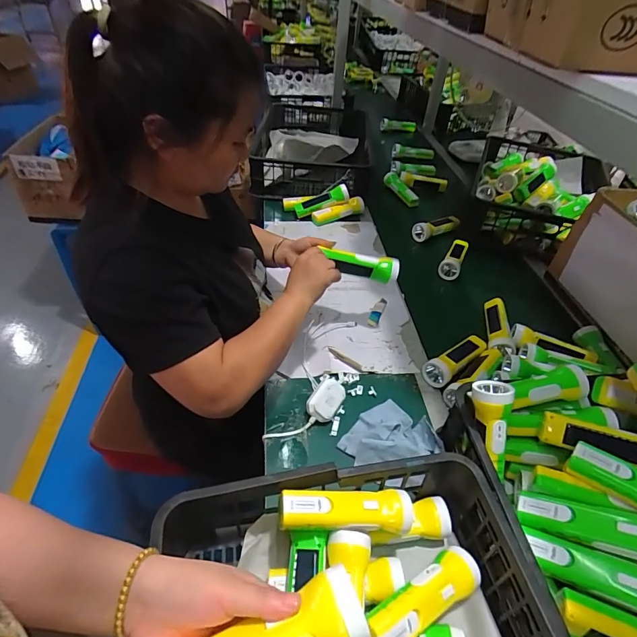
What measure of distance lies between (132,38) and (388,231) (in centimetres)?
108.1

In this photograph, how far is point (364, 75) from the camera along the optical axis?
237.4 centimetres

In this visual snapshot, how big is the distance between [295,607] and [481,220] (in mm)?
1138

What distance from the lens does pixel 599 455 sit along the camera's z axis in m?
0.487

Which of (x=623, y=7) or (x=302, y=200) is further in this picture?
(x=302, y=200)

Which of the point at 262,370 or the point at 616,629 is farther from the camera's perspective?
the point at 262,370

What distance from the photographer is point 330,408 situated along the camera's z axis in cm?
69.7

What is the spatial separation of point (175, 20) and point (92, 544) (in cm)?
58.2

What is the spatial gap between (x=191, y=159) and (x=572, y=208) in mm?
1106

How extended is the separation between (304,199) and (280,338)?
797 mm

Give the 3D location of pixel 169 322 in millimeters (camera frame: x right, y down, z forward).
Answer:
(-202, 6, 531)

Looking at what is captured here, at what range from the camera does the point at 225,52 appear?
20.30 inches

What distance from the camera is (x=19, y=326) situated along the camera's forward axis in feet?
7.631

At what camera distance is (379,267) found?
0.800 meters

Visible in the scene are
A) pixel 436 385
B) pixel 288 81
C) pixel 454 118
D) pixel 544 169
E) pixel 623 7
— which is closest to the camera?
pixel 623 7

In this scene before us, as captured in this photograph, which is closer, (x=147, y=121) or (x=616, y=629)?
(x=616, y=629)

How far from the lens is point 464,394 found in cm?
61.2

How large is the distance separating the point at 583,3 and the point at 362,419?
62.1 cm

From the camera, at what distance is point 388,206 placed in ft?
4.704

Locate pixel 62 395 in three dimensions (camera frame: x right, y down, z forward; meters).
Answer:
(-1.101, 0.332, 1.690)

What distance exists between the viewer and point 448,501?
1.872ft

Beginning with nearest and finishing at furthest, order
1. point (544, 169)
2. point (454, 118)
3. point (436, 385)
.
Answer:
point (436, 385)
point (544, 169)
point (454, 118)

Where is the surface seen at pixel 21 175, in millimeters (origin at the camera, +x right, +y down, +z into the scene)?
(-1063, -513, 1406)
